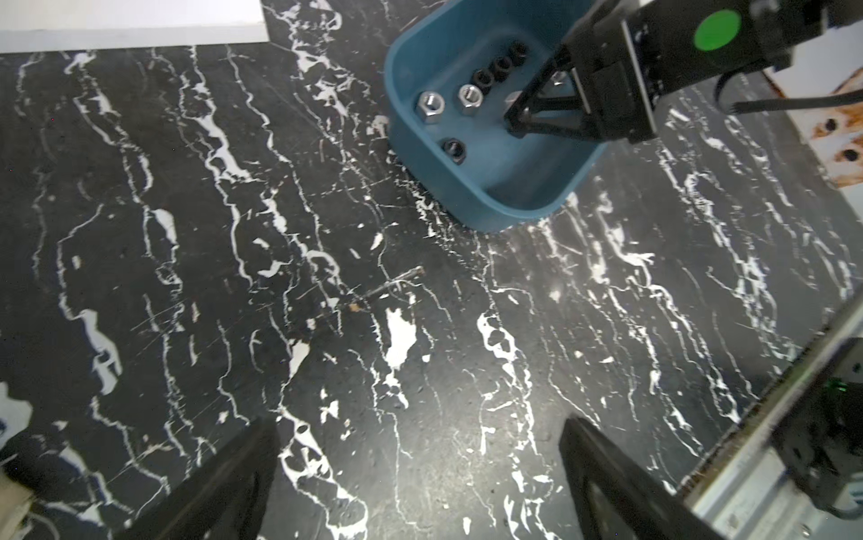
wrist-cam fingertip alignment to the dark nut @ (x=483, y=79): right 62 millimetres / up 106 millimetres
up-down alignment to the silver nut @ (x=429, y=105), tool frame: up 84 millimetres
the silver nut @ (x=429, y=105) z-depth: 282 millimetres
